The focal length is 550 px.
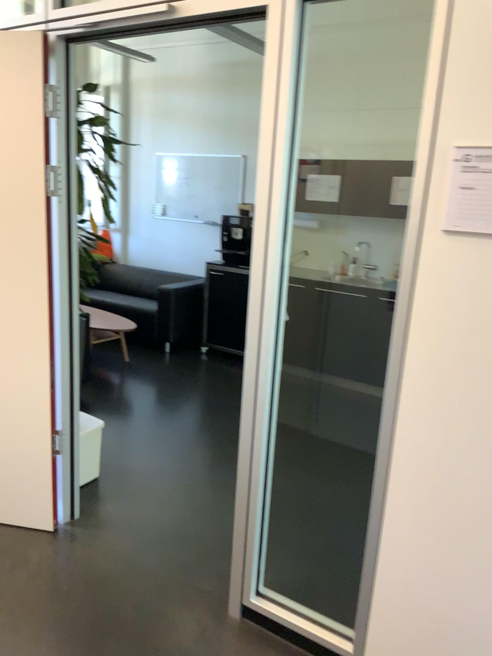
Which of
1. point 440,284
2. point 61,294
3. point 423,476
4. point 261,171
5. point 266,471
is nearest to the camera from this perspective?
point 440,284

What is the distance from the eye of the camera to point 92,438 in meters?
2.87

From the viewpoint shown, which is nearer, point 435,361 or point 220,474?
point 435,361

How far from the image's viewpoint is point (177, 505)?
9.02ft

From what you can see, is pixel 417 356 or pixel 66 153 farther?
pixel 66 153

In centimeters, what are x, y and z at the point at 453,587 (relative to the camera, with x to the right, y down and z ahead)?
(61, 78, 160)

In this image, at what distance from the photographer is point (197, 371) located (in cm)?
479

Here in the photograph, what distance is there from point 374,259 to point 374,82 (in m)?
1.47

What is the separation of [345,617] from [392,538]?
62 centimetres

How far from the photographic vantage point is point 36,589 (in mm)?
2125

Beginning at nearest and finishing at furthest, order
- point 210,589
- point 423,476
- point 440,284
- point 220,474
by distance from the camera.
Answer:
point 440,284 → point 423,476 → point 210,589 → point 220,474

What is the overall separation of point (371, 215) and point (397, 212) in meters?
0.21

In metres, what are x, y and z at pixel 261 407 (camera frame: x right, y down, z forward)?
(0.06, 0.30, 1.88)

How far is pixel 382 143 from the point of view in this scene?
4730 millimetres

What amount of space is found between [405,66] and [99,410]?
358 centimetres

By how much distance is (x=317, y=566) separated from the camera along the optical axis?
2.36 meters

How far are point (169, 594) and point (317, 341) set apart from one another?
281cm

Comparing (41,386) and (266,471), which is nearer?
(266,471)

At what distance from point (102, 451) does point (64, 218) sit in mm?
1587

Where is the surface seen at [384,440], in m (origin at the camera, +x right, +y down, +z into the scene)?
(0.42, 0.36, 1.64)

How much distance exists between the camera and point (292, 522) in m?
2.68

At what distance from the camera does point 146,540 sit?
2.45 m

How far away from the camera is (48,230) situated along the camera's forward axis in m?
2.22
